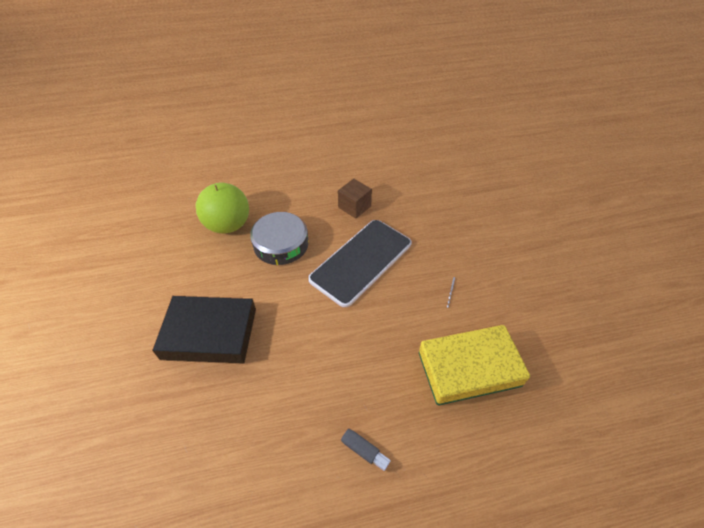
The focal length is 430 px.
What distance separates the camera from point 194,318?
552 millimetres

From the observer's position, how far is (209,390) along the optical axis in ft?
1.71

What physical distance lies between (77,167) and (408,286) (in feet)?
2.10

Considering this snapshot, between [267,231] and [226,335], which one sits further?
[267,231]

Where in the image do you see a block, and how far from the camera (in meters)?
(355, 198), 0.675 meters

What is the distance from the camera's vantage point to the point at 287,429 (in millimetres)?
492

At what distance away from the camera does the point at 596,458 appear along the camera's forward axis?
1.553 feet

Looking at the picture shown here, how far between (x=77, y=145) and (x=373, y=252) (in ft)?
2.04

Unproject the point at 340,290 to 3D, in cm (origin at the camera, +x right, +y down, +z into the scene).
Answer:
(-1.7, 3.8, 60.3)

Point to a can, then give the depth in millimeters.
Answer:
(279, 238), 628 millimeters

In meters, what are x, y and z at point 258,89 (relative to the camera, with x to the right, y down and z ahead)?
(-0.208, -0.387, 0.949)

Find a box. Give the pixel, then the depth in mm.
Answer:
(206, 329), 542 mm

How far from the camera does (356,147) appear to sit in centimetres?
82.0

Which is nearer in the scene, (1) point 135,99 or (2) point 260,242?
(2) point 260,242

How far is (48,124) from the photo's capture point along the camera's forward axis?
34.06 inches

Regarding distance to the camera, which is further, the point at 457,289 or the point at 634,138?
the point at 634,138

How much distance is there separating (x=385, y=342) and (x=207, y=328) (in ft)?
0.75

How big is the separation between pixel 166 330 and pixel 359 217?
33.5cm

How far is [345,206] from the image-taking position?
0.70 meters

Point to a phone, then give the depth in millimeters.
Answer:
(359,262), 634 millimeters

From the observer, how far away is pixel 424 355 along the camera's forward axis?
1.720 feet
